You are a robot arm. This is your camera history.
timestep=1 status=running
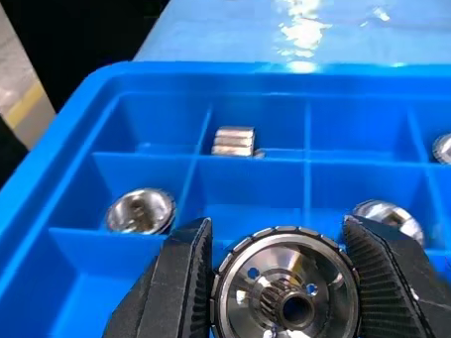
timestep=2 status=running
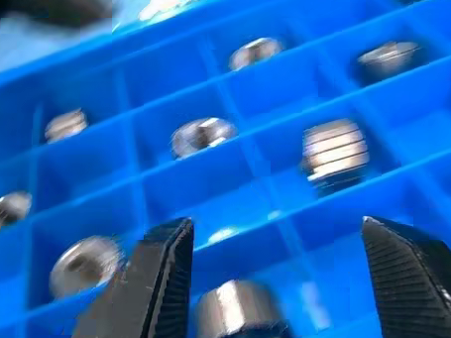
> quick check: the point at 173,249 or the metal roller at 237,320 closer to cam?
point at 173,249
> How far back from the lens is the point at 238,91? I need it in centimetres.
20.8
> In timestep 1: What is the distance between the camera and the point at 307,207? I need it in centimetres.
16.3
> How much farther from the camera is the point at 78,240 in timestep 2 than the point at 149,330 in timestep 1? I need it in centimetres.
12.1
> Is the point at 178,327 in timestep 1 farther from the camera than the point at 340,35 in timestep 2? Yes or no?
No.
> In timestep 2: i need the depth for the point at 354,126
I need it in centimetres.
17.7
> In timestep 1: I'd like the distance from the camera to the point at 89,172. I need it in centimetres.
18.2
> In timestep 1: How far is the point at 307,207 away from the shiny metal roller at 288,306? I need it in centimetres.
8.3
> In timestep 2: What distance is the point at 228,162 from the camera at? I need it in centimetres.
18.2
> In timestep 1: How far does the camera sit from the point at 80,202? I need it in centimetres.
17.4
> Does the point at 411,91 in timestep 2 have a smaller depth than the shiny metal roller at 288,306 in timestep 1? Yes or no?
No.
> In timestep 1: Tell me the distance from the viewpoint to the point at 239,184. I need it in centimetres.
18.1
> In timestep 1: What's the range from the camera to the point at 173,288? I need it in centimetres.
6.8
